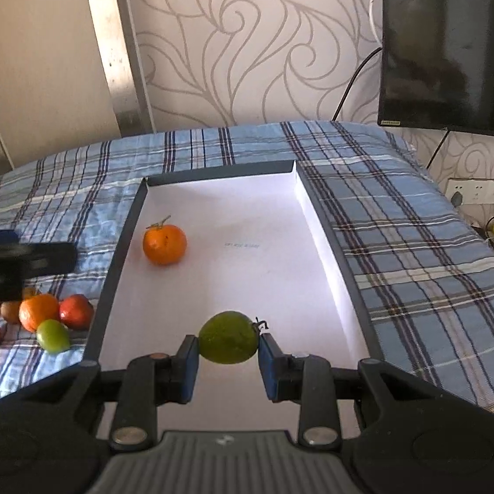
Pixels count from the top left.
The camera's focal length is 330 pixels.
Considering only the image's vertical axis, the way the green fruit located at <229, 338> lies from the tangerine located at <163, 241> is down.
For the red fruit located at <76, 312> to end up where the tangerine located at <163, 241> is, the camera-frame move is 6.7 cm to the right, 5.7 cm up and 3.2 cm forward.
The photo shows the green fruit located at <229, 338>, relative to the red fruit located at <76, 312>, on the right.
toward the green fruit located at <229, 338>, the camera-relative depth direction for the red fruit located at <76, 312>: closer
